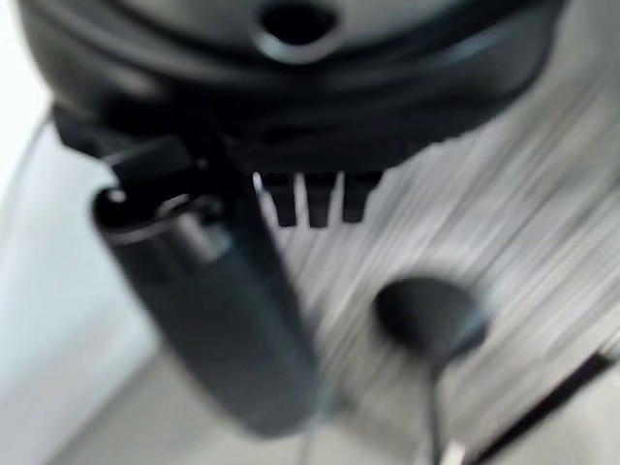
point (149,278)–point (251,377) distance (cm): 7.4
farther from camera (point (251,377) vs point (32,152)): point (32,152)
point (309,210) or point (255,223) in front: point (255,223)
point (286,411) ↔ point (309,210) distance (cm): 9.9
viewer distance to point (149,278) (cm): 6.3
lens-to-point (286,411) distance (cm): 14.4
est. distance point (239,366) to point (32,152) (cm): 32.8
